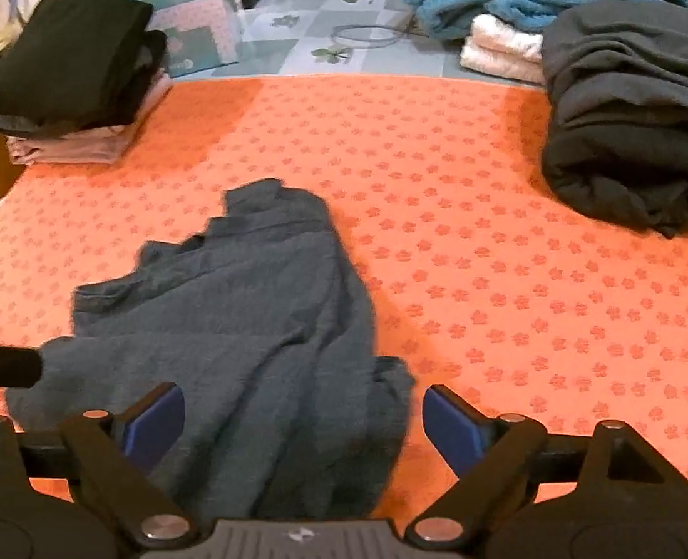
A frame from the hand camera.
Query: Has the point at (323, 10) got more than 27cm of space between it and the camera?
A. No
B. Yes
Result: B
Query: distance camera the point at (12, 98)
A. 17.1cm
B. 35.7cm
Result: B
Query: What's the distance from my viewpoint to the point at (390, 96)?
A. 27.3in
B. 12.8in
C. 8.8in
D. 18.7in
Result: D
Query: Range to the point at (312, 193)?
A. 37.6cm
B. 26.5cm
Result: A
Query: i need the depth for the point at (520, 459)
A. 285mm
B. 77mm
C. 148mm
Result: B
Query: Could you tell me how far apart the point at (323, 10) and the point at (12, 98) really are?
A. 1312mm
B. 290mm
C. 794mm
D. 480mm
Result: D
